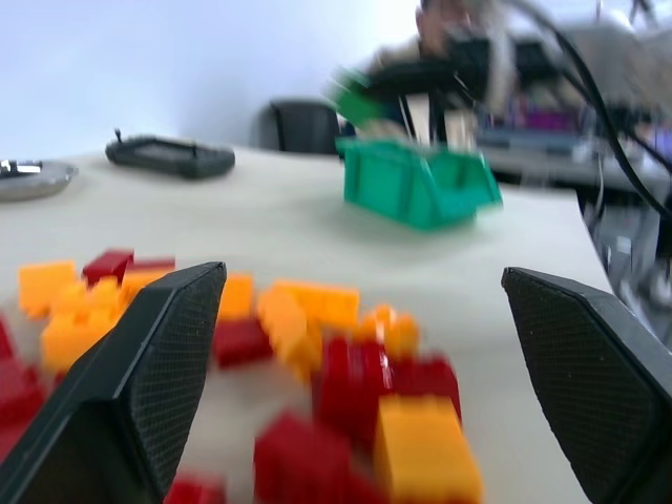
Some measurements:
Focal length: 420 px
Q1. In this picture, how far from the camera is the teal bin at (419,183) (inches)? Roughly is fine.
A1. 18

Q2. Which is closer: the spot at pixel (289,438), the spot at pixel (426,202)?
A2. spot at pixel (289,438)

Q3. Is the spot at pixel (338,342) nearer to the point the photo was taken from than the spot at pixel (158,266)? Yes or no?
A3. yes

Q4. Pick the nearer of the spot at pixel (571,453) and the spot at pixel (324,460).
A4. spot at pixel (571,453)

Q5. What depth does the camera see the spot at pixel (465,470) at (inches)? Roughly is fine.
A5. 6

